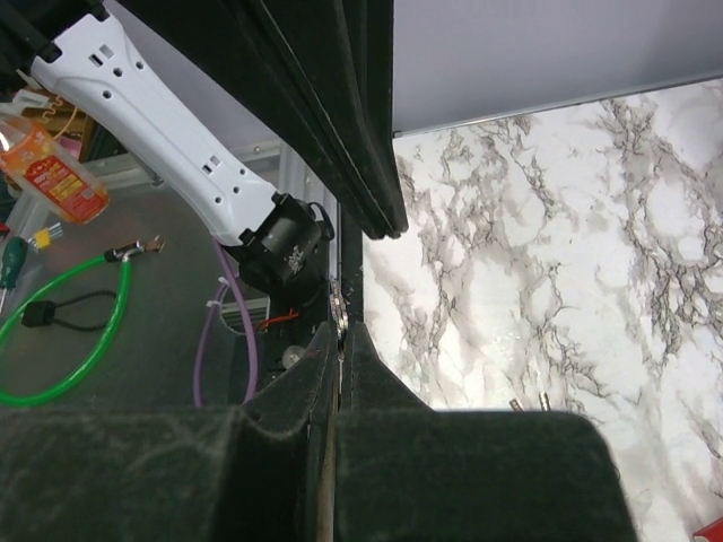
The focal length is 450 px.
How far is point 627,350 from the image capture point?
1.378 ft

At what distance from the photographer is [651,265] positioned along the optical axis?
0.459m

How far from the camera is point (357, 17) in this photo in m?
0.116

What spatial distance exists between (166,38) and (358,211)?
62 mm

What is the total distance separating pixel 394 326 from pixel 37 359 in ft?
1.555

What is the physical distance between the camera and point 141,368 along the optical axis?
0.534 metres

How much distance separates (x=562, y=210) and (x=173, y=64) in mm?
539

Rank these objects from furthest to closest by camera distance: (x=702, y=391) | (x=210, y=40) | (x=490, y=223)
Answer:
1. (x=490, y=223)
2. (x=702, y=391)
3. (x=210, y=40)

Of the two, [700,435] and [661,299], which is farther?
[661,299]

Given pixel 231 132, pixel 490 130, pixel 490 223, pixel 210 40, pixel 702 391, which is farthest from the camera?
pixel 231 132

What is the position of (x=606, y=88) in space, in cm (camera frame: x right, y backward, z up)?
(35.1, -63.8, 26.9)

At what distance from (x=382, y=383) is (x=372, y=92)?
0.091 m

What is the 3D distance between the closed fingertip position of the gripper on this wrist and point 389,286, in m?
0.371

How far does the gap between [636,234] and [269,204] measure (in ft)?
1.290

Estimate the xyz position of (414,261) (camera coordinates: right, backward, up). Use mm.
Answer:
(59, -529, 14)

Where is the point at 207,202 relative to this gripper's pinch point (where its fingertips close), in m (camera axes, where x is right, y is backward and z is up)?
(-0.128, -0.228, 0.080)

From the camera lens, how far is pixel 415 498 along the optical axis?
0.030m

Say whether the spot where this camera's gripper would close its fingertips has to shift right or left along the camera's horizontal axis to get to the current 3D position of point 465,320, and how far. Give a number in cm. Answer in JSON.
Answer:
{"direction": "right", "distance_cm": 11.5}

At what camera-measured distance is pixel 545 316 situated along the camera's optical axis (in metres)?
0.457

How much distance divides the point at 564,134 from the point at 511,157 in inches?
3.01

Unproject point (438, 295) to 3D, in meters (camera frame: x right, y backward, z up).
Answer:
(0.083, -0.497, -0.024)

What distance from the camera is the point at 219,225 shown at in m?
0.391

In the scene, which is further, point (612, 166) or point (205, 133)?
point (612, 166)

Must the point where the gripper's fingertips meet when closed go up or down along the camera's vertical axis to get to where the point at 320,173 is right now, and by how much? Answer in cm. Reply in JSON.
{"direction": "up", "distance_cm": 4.6}

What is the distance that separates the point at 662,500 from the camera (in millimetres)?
354

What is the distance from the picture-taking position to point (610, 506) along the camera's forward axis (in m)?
0.030
